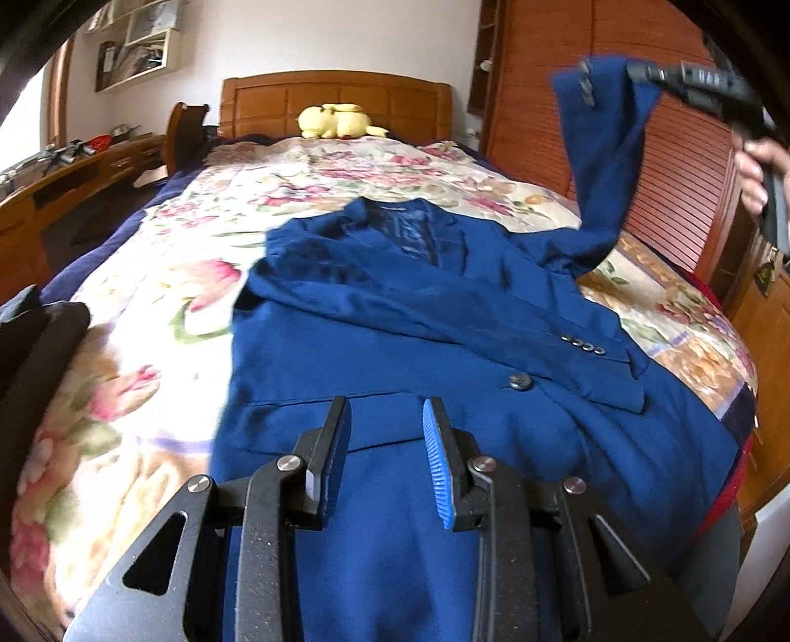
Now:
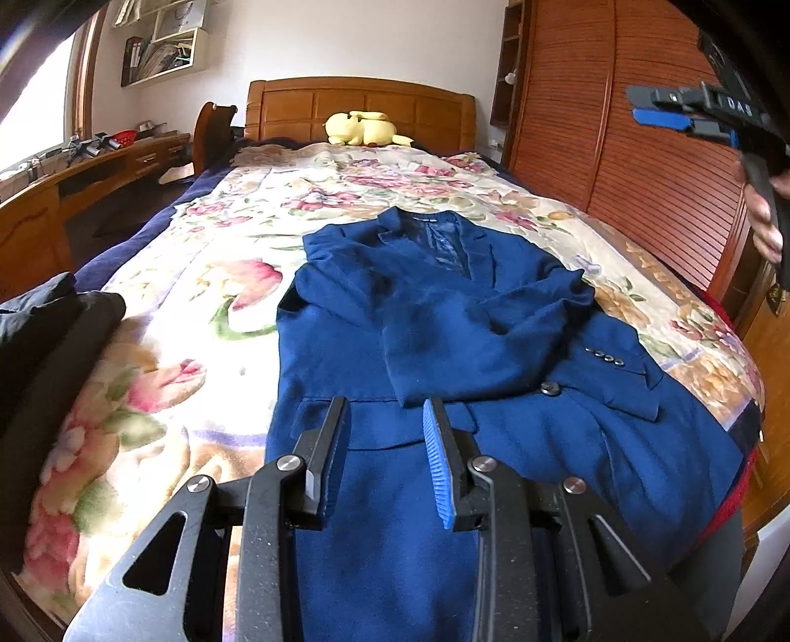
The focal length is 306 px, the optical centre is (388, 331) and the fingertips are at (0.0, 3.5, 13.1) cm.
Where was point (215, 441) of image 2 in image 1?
[165, 448]
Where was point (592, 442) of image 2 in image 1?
[568, 439]
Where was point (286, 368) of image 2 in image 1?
[234, 372]
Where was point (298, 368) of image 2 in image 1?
[246, 371]
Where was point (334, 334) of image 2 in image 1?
[286, 333]
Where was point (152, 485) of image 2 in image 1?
[107, 494]
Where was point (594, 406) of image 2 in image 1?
[570, 400]
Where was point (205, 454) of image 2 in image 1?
[155, 461]
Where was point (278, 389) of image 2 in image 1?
[227, 393]
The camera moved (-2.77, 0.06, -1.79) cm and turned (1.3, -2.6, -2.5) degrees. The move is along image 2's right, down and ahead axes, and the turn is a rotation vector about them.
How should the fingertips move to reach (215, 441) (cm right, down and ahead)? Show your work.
In image 1: (165, 448)
Lens distortion: too large to triangulate
Estimated depth ~ 18.3 cm
Right of the camera ~ -12.4 cm
Down from the camera ~ 7.8 cm
Offset = (right, down, depth) - fingertips = (-12.4, 7.8, 18.3) - (0.0, 3.5, 13.1) = (-12.4, 4.3, 5.2) cm
Between the fingers? no
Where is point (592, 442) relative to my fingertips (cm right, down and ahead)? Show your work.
In image 1: (568, 439)
Lens distortion: too large to triangulate
Estimated depth ~ 17.6 cm
Right of the camera ~ 14.9 cm
Down from the camera ~ 8.0 cm
Offset = (right, down, depth) - fingertips = (14.9, 8.0, 17.6) - (0.0, 3.5, 13.1) = (14.9, 4.5, 4.5) cm
Between the fingers? no
